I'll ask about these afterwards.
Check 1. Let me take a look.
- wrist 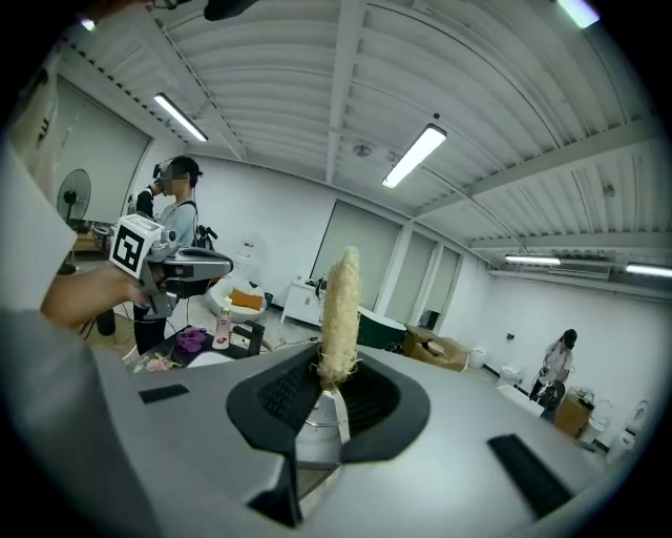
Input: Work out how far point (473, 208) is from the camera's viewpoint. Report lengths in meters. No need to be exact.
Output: 2.1 meters
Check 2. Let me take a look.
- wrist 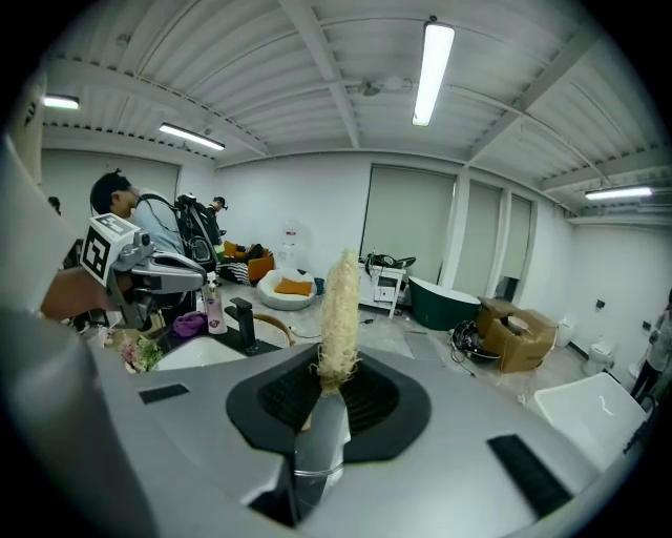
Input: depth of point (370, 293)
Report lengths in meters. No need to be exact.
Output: 2.4 meters
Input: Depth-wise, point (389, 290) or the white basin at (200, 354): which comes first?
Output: The white basin at (200, 354)
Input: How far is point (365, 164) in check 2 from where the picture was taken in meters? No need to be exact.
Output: 2.6 meters
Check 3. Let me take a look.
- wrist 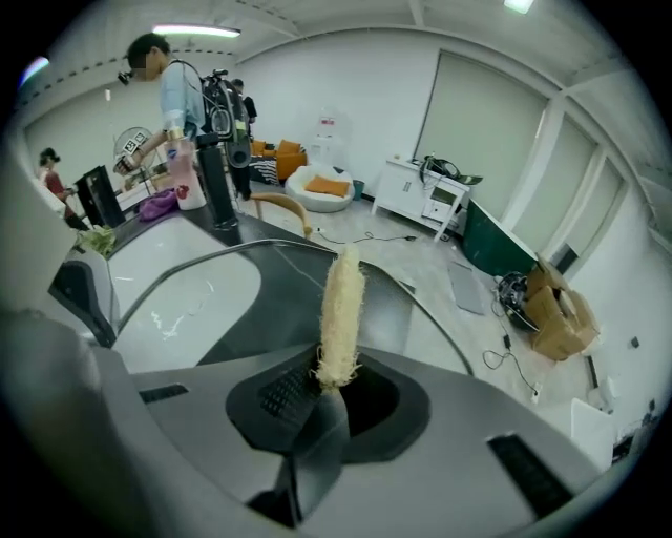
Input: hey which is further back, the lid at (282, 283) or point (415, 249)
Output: Point (415, 249)
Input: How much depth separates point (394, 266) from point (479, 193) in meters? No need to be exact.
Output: 0.3 meters
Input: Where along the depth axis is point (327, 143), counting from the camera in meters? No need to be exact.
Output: 2.0 meters
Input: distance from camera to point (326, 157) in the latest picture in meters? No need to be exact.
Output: 2.2 meters
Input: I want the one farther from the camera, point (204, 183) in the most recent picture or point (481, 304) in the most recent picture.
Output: Point (481, 304) in the most recent picture
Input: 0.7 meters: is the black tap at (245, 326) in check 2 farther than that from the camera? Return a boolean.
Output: False
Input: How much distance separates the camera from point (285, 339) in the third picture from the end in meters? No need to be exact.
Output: 2.2 meters
